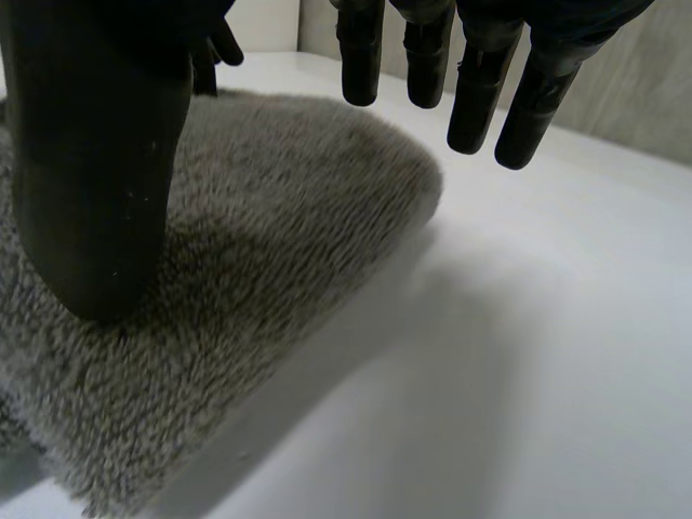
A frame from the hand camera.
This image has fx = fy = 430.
the point at (551,156) z-depth = 46.3cm.
the point at (513,191) distance from viewpoint = 36.5cm.
the point at (545,263) z-depth = 27.4cm.
camera distance difference the point at (634,247) vs the point at (571,402) = 13.0cm.
